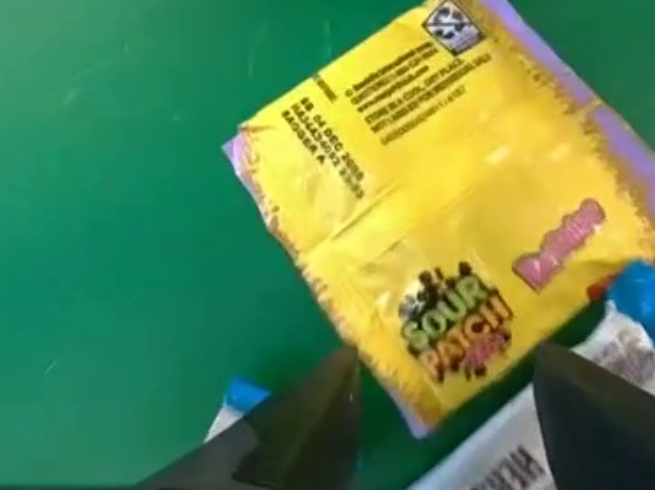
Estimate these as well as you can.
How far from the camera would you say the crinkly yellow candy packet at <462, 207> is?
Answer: 12 centimeters
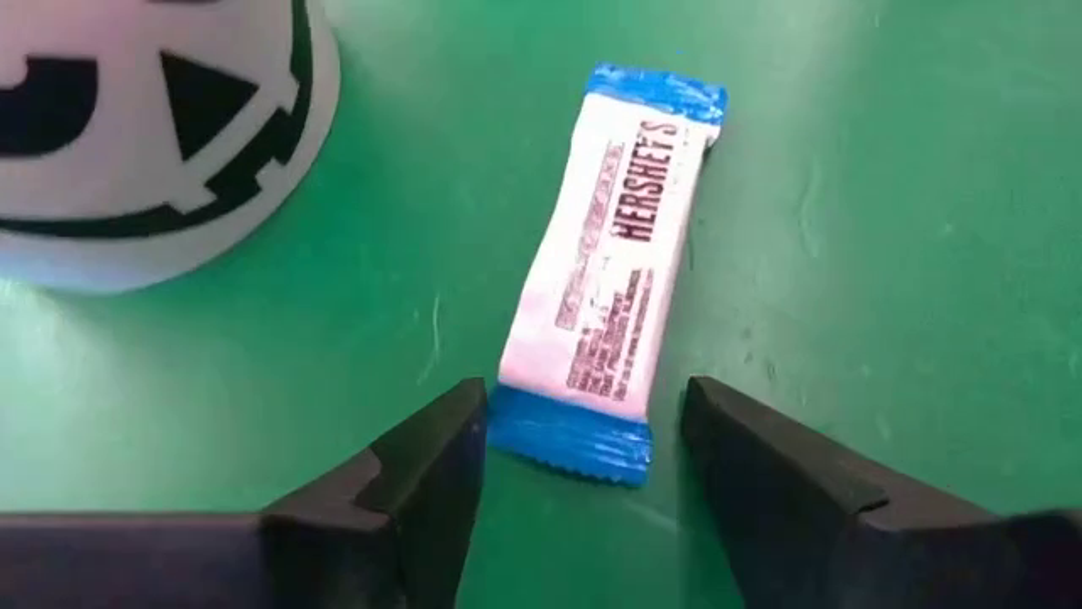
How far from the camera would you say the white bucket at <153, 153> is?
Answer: 10 centimeters
